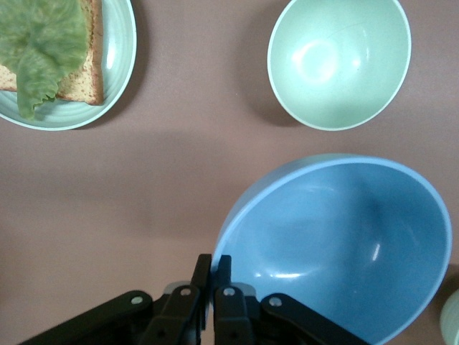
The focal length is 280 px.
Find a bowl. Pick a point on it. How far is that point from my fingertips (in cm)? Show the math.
Where the fingertips would meet: at (214, 280), depth: about 16.4 cm
Bowl: at (338, 54), depth: about 30.1 cm
Forward = object depth - fingertip depth = 30.1 - 16.4 = 13.7 cm
Right of the fingertips: about 12.7 cm
Down from the fingertips: about -19.4 cm
Total distance = sqrt(forward^2 + right^2 + down^2) = sqrt(13.7^2 + 12.7^2 + (-19.4)^2) = 26.9 cm
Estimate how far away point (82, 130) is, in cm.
32.8
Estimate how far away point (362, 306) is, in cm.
17.3
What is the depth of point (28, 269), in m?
0.38
